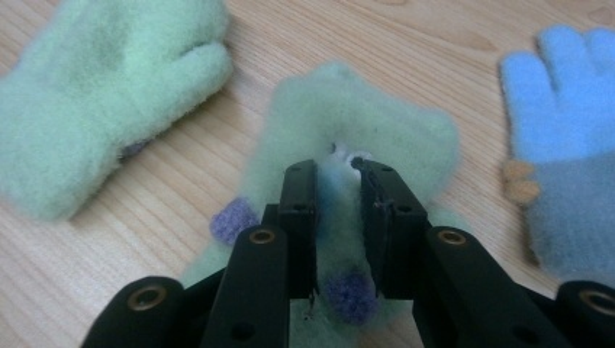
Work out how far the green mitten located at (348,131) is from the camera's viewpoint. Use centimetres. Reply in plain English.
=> Around 9.5 cm.
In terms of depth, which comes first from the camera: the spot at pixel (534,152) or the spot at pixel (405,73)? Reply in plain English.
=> The nearer one is the spot at pixel (534,152).
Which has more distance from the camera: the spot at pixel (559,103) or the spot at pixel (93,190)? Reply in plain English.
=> Looks like the spot at pixel (559,103).
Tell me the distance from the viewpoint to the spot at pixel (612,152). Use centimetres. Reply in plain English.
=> I'd say 12.5 cm.
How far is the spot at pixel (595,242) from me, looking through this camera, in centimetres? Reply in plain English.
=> Roughly 10.6 cm from the viewpoint.
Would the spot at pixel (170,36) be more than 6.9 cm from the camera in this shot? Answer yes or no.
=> Yes.
